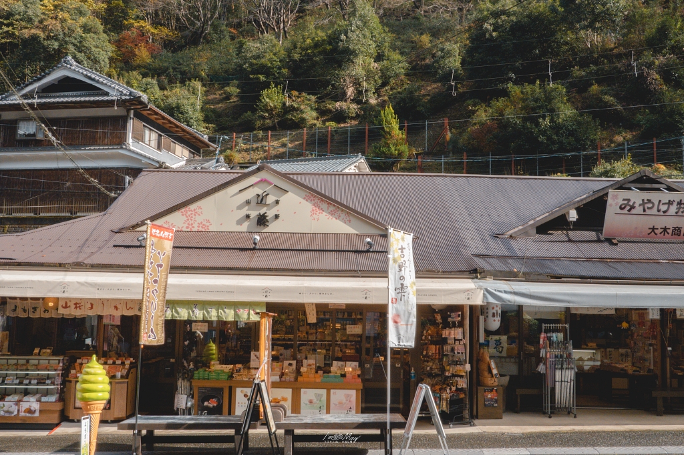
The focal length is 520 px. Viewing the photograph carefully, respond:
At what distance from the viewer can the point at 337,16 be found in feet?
156

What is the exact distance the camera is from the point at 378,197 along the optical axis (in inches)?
479

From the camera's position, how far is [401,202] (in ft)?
39.3

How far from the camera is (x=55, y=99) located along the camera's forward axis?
22.7m

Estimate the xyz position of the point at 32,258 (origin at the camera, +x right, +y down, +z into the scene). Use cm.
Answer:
(-536, 54, 904)

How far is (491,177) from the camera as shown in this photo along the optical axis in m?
13.1

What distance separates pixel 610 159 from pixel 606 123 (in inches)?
176

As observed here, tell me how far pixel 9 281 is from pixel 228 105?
116 ft

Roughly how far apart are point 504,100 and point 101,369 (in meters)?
30.0

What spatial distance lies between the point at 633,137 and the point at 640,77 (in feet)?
13.6

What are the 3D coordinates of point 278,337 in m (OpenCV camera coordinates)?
(-1.24, 2.15, 10.15)

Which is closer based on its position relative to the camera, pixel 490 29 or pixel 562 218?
pixel 562 218

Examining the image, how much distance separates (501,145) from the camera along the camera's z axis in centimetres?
2966

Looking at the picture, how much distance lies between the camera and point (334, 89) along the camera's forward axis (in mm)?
38875

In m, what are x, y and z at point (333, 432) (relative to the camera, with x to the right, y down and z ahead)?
(-0.12, 2.99, 7.60)

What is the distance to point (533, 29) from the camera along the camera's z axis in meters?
34.7

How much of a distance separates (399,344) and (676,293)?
505 cm

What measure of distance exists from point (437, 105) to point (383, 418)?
111ft

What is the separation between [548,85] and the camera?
31.7 meters

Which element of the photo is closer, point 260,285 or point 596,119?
point 260,285

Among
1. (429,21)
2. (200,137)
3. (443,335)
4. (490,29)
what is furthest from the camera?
(429,21)

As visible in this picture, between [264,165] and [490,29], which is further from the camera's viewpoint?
[490,29]

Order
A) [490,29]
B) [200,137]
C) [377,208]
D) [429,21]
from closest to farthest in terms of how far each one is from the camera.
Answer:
[377,208] → [200,137] → [490,29] → [429,21]
